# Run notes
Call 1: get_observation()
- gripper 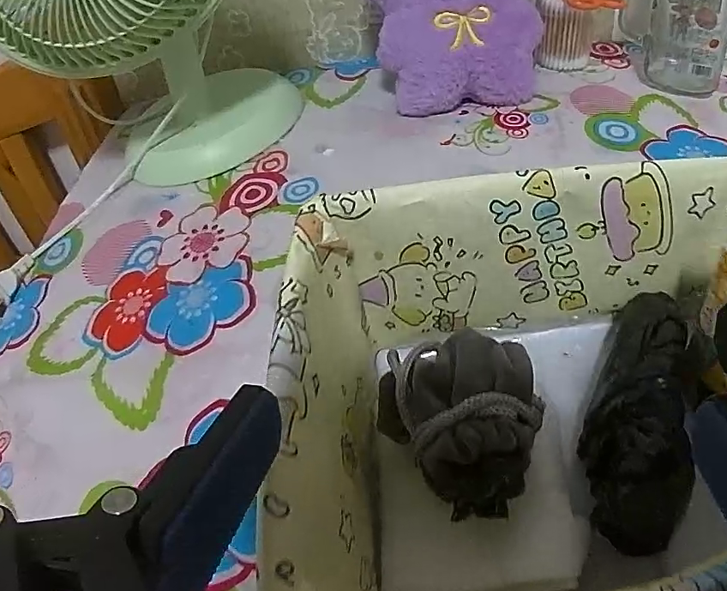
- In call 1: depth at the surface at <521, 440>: 6.1 in
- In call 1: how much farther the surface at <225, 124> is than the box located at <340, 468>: 10.0 in
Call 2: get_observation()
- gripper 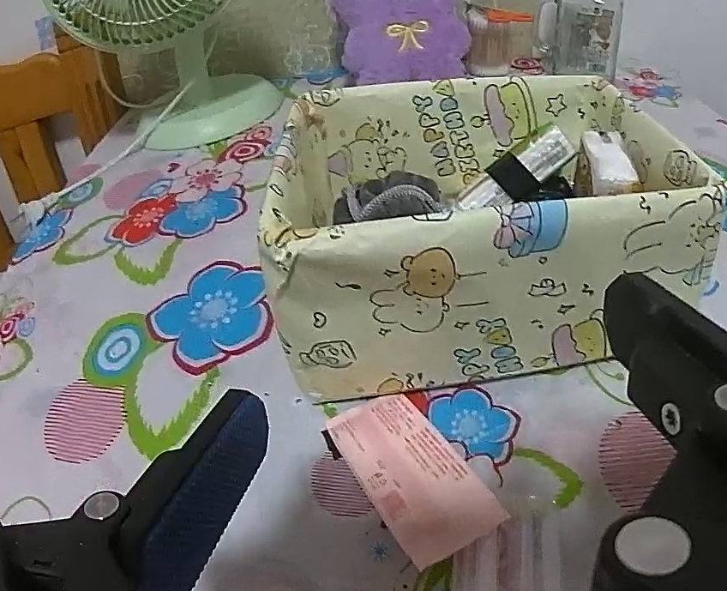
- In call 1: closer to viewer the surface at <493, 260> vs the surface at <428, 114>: the surface at <493, 260>
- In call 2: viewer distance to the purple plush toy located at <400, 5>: 19.2 in
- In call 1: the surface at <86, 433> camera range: 10.3 in
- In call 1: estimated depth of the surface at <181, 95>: 16.0 in
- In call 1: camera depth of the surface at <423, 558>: 6.5 in
